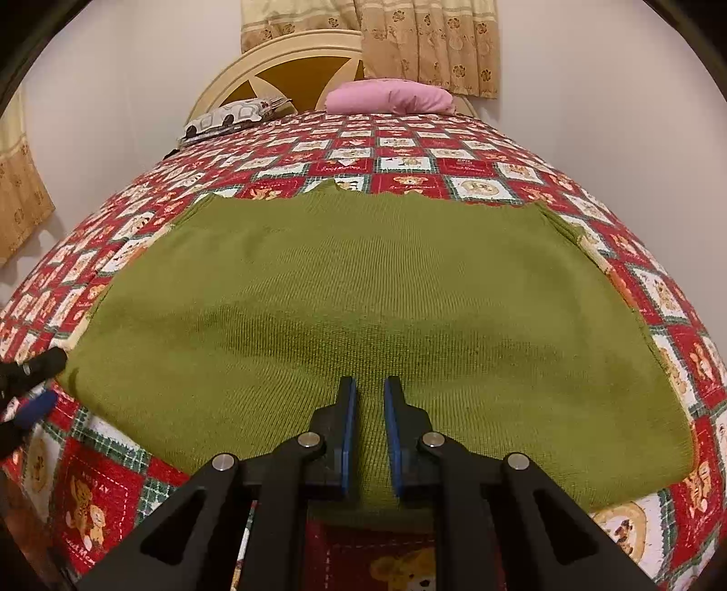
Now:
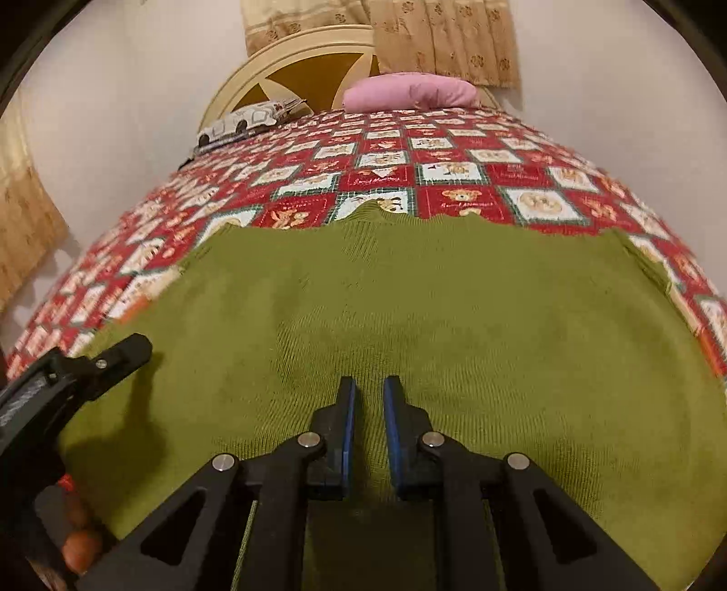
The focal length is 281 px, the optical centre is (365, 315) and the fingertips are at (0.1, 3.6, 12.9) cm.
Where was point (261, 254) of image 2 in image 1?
[241, 214]
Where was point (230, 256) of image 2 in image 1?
[213, 213]
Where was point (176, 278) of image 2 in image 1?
[168, 236]
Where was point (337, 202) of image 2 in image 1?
[305, 184]
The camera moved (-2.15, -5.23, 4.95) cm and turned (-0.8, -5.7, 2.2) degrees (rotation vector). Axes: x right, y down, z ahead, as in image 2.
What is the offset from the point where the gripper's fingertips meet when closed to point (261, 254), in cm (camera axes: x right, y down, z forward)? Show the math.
Same point in image 1: (241, 214)
Lens distortion: too large to triangulate
Estimated depth: about 19.4 cm
Right of the camera: about -7.7 cm
Down from the camera: about -4.5 cm
From the fingertips = (right, down, depth) - fingertips = (-7.7, -4.5, 19.4) - (0.1, 3.6, 12.9) = (-7.8, -8.1, 6.5) cm
Between the fingers? no
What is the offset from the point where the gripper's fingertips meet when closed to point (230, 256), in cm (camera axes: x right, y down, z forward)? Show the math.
Same point in image 1: (213, 213)
Lens distortion: too large to triangulate
Estimated depth: about 19.7 cm
Right of the camera: about -10.5 cm
Down from the camera: about -4.6 cm
From the fingertips = (right, down, depth) - fingertips = (-10.5, -4.6, 19.7) - (0.1, 3.6, 12.9) = (-10.6, -8.2, 6.8) cm
Between the fingers? no
